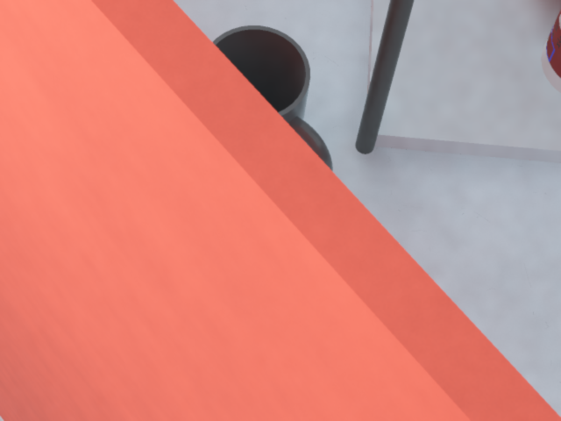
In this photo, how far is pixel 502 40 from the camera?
0.969m

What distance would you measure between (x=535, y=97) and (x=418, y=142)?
9.2 cm

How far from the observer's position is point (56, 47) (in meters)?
0.475

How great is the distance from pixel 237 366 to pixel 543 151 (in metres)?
0.457

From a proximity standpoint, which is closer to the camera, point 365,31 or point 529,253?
point 529,253

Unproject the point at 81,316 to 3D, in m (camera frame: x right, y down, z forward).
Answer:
(-0.115, 0.061, 0.773)

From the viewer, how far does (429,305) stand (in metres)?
0.375

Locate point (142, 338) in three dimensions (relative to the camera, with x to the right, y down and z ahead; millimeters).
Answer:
(-69, 64, 666)

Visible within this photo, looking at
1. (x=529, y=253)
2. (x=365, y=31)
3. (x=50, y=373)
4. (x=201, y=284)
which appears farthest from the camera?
(x=50, y=373)

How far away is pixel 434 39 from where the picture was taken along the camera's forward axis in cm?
96.6

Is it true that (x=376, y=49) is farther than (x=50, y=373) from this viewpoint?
No

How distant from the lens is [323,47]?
38.52 inches

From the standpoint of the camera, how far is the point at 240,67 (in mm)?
900

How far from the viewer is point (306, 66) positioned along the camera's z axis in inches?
33.45

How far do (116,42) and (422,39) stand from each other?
0.575 metres

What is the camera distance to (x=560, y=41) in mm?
919

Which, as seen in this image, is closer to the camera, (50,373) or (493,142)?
(493,142)

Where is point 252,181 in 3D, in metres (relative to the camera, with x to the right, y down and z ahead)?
(-0.008, -0.008, 0.390)

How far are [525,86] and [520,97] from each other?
1.1cm

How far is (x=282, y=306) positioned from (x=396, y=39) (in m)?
0.397

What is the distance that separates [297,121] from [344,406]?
0.415 m

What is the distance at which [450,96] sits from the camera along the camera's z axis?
3.105 feet

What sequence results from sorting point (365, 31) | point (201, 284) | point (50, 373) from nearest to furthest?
point (201, 284) → point (365, 31) → point (50, 373)
